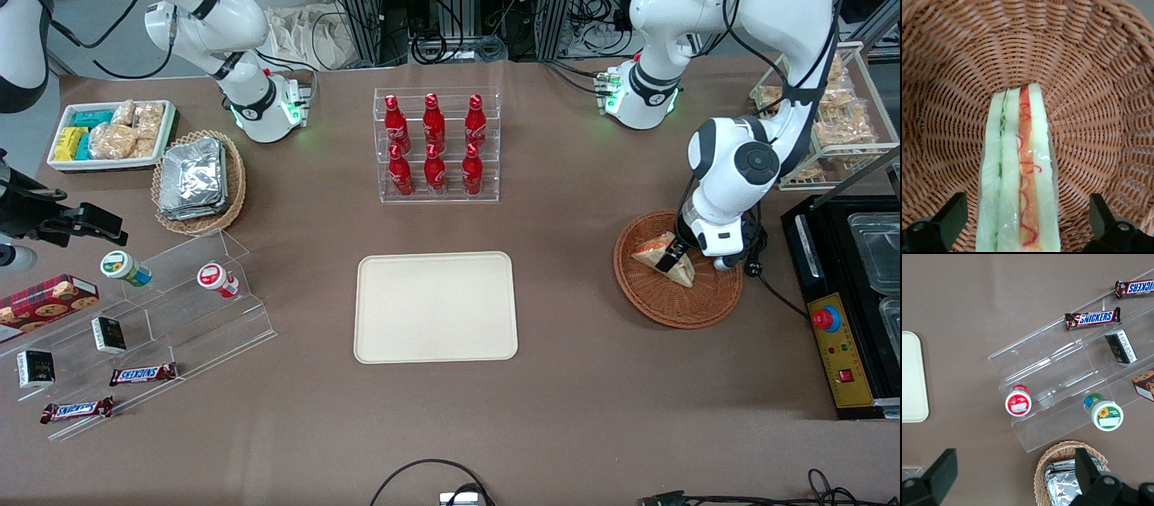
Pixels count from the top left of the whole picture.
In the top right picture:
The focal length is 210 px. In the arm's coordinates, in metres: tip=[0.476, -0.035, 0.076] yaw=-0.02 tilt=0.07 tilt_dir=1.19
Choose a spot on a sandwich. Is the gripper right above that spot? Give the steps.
Sandwich: at (1018, 177)
Spot straight below the gripper: (1029, 199)
Error right in the picture: about -0.006 m
Error up in the picture: about 0.024 m
Picture right, in the arm's axes = (cos(yaw), sin(yaw)) = (cos(-0.02), sin(-0.02)) = (1.000, -0.020)
Picture up, in the arm's axes = (-sin(yaw), cos(yaw)) = (0.020, 1.000)
Move = error right * picture right + error up * picture up = -0.006 * (1.000, -0.020) + 0.024 * (0.020, 1.000) = (-0.006, 0.024) m
New position = tip + move = (0.476, -0.035) + (-0.006, 0.024) = (0.470, -0.011) m
Distance to move = sqrt((-0.006)^2 + 0.024^2) = 0.025 m
Lined up (within 0.02 m)? 0.025 >= 0.02, so no
